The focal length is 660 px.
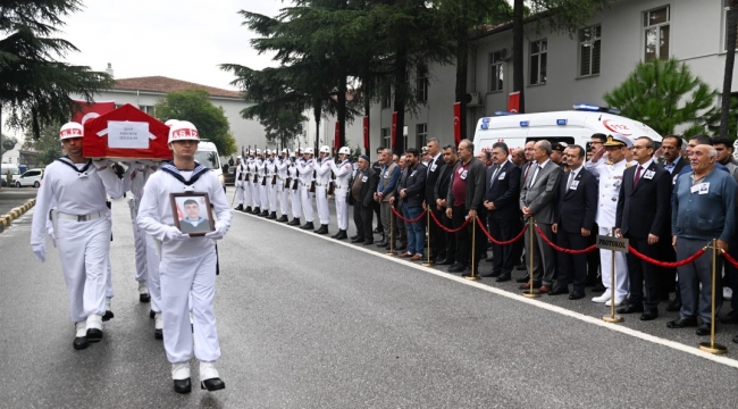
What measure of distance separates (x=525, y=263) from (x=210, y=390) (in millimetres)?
7035

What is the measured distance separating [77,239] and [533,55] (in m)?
24.8

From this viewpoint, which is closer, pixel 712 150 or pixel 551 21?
pixel 712 150

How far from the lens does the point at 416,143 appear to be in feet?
123

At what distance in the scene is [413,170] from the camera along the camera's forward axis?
40.0 feet

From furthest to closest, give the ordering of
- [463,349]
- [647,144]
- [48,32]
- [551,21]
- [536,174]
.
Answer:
1. [48,32]
2. [551,21]
3. [536,174]
4. [647,144]
5. [463,349]

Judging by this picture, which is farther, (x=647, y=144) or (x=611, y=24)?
(x=611, y=24)

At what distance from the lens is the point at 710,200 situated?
6730mm

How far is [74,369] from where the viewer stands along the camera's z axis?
18.0ft

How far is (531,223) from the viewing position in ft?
29.7

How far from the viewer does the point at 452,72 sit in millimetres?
33875

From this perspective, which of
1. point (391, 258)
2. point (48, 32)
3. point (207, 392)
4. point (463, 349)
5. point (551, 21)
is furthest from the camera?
point (48, 32)

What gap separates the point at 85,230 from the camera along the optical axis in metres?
6.50

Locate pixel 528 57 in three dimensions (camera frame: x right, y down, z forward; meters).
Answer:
(6.86, -6.32, 28.44)

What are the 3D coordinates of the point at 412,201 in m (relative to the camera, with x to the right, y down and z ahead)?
(0.80, -0.05, 12.17)

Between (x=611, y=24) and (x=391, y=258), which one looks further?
(x=611, y=24)

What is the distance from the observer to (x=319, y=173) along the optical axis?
16.4 m

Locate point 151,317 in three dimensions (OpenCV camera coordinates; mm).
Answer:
(-2397, 1245, 7293)

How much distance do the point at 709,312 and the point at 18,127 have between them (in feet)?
123

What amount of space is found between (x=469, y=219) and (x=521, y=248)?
1312 mm

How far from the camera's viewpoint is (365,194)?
14.0m

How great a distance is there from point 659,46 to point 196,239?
2110 centimetres

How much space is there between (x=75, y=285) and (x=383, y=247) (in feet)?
25.5
